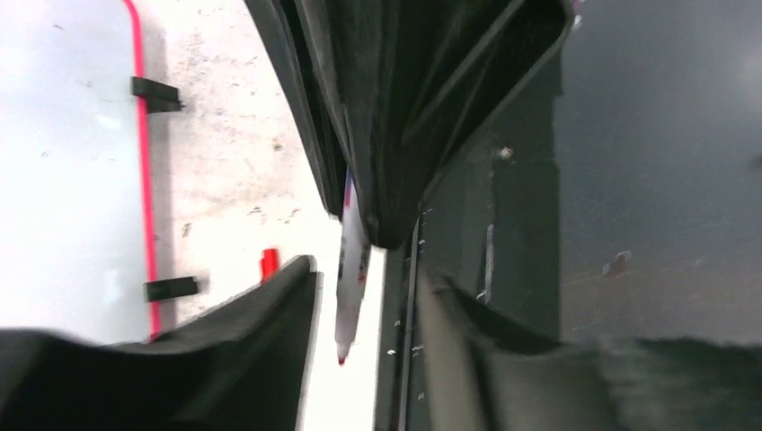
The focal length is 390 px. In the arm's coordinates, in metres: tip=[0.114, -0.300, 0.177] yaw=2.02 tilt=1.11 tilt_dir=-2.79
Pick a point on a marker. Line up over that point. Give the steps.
Marker: at (356, 244)
Where the gripper would land: (365, 264)
Offset right in the image: about -0.009 m
Offset up in the image: about 0.003 m
Image right, in the arm's axes = (cos(yaw), sin(yaw)) = (cos(2.02), sin(2.02)) = (-0.434, 0.901)
Image up, in the arm's axes = (-sin(yaw), cos(yaw)) = (-0.901, -0.434)
Move = offset right * image right + offset up * image up = -0.009 * (-0.434, 0.901) + 0.003 * (-0.901, -0.434) = (0.001, -0.009) m
New position = tip + move = (0.114, -0.300) + (0.001, -0.009) = (0.115, -0.309) m
Distance to move = sqrt(0.001^2 + (-0.009)^2) = 0.009 m
Already lined up (within 0.02 m)? 0.009 < 0.02, so yes
